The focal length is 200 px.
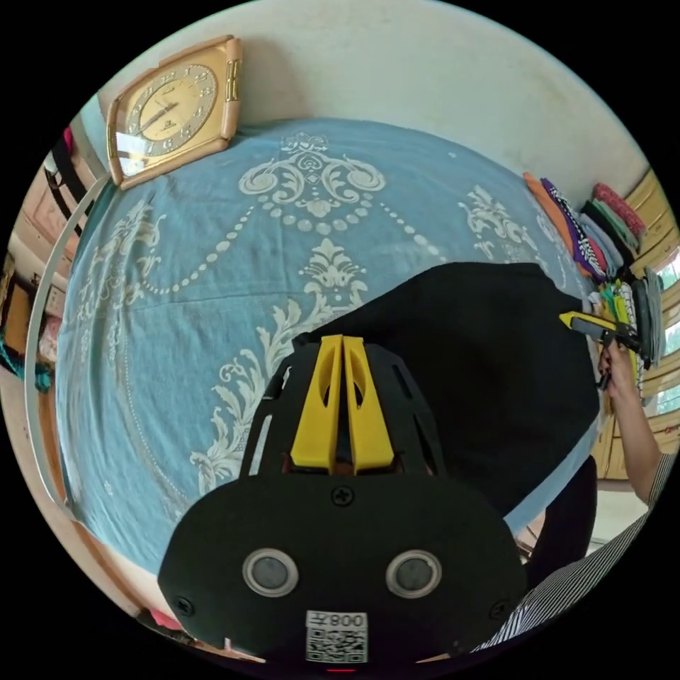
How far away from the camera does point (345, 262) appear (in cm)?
31.2

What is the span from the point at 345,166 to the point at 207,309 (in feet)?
1.50

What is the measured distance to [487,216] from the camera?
15.74 inches

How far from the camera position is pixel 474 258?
1.161 feet

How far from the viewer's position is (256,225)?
31.2 centimetres

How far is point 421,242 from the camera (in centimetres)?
34.1

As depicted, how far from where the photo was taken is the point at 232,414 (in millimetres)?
242

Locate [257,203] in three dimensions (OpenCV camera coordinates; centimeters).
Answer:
(-17.1, -28.9, 32.4)

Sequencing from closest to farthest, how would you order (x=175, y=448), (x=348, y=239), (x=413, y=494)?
(x=413, y=494) → (x=175, y=448) → (x=348, y=239)

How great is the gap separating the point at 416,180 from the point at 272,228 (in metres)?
0.39

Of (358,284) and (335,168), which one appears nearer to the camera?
(358,284)

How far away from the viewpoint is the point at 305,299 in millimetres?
290

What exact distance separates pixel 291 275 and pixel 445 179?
541 mm

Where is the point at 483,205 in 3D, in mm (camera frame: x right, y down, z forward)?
(422, -413, 409)

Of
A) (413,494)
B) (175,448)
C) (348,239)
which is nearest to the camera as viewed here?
(413,494)

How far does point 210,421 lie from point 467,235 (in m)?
0.62

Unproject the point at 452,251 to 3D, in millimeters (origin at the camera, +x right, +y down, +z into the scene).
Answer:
(232, -193, 347)

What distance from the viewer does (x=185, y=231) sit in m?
0.29

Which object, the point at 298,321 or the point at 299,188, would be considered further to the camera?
the point at 299,188

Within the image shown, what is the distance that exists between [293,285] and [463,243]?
376 mm

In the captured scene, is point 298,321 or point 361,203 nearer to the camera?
point 298,321

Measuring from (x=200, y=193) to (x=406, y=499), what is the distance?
0.61 m

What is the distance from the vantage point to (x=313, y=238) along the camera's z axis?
1.039 ft
